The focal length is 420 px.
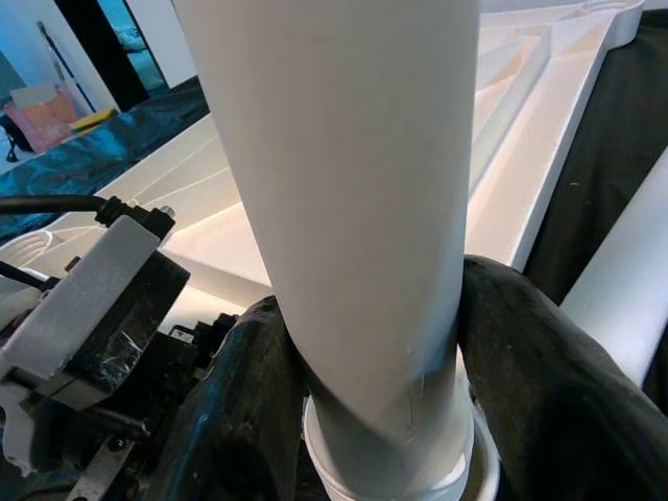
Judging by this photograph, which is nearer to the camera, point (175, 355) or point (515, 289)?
point (515, 289)

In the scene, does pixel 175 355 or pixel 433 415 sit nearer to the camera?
pixel 433 415

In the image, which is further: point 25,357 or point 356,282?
point 25,357

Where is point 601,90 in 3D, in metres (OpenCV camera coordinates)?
(0.232, -0.136, 0.363)

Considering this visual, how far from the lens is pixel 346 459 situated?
0.289ft

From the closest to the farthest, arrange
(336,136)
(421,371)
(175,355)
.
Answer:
(336,136) → (421,371) → (175,355)

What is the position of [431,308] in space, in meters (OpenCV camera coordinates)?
(0.016, 0.010, 0.068)

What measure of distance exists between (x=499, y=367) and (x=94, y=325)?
0.273 feet

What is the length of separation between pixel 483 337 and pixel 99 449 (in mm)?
129

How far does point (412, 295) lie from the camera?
6.4cm

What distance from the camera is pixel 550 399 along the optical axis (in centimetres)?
5.7

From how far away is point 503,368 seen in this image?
0.065 metres

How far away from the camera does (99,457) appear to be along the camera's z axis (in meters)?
0.133

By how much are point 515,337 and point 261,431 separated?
0.040 metres

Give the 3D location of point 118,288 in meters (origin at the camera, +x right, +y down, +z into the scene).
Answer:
(-0.051, 0.010, 0.099)

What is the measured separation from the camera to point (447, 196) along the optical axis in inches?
2.41

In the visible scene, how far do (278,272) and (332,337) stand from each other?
0.045 feet

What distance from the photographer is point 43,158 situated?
0.593 metres

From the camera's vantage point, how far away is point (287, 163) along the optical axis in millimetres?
55

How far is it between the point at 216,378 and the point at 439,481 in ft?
0.198

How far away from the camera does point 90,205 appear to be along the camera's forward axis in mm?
125

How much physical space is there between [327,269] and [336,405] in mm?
32

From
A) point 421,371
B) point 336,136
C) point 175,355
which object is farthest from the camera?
point 175,355
